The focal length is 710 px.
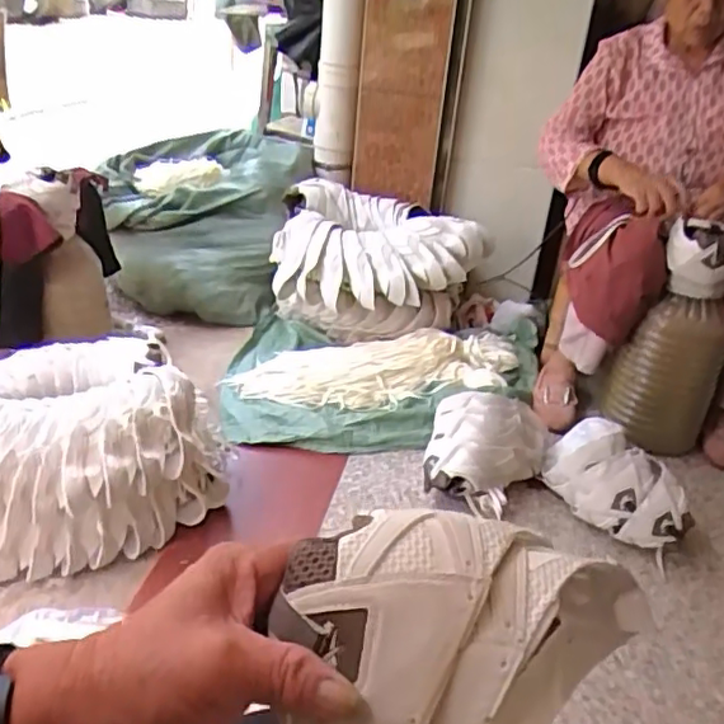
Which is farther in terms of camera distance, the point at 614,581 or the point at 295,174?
the point at 295,174

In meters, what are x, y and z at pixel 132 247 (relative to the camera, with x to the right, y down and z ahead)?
(-0.632, -0.317, 1.967)

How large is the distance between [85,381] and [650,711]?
0.962 meters

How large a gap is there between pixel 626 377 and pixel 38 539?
41.46 inches

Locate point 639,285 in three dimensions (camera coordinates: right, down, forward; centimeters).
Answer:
(49.0, -13.6, 126.0)

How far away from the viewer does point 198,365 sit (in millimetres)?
1781

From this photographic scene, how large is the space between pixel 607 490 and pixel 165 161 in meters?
1.602

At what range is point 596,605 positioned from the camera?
14.74 inches

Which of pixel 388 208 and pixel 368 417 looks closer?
pixel 368 417

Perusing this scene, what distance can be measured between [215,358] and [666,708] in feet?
4.037

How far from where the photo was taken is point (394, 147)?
194.2cm

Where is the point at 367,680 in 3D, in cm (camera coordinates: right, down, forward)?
(0.2, 12.1, 27.2)

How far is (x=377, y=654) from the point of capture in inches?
10.82

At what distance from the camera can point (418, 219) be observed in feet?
5.049

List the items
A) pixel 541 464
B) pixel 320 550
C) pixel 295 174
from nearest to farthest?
pixel 320 550 → pixel 541 464 → pixel 295 174

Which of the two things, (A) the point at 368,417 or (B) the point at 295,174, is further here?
(B) the point at 295,174

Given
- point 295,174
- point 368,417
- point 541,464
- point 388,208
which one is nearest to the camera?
point 541,464

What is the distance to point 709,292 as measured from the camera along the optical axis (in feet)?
4.049

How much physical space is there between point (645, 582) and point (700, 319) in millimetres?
467

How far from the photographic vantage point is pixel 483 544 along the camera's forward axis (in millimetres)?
301

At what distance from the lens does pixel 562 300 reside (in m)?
1.591

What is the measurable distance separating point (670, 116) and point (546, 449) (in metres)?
0.683

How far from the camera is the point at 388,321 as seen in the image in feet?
5.196
